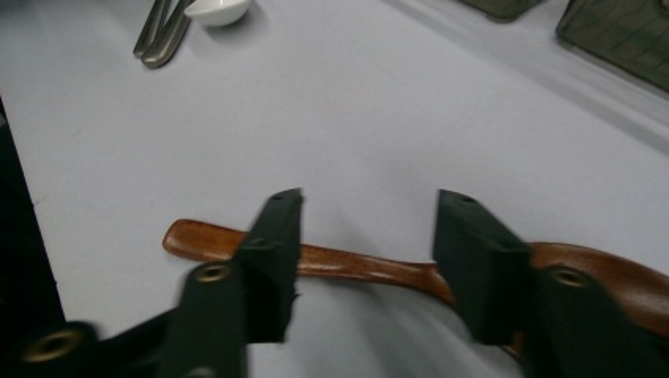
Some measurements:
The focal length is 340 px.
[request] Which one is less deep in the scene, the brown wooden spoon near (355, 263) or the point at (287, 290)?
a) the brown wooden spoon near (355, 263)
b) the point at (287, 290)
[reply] b
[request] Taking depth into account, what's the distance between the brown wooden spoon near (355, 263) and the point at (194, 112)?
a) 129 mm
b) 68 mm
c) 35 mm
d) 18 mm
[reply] a
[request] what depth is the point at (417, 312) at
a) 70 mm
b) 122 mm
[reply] b
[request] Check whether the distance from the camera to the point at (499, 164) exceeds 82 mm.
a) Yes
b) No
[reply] a
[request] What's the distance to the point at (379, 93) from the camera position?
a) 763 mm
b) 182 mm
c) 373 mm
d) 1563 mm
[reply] b
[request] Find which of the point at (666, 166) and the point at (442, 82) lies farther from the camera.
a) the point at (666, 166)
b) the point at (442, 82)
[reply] b
